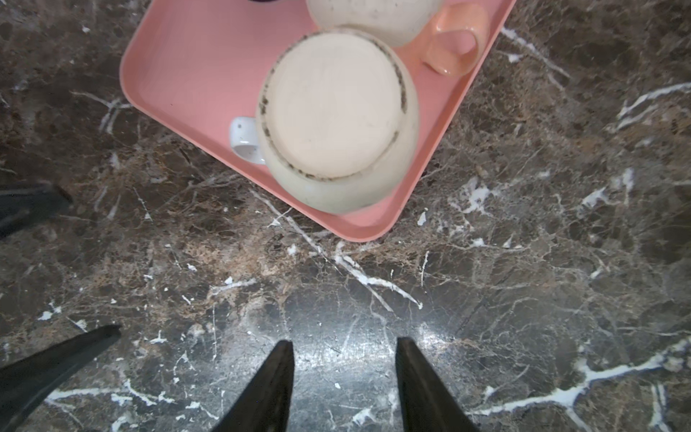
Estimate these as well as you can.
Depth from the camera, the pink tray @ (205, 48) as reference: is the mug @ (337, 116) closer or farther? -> Closer
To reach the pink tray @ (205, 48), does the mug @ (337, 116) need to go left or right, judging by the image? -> Left
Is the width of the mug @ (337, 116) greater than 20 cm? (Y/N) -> N
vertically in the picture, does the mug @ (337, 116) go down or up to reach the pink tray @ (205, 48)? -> Up
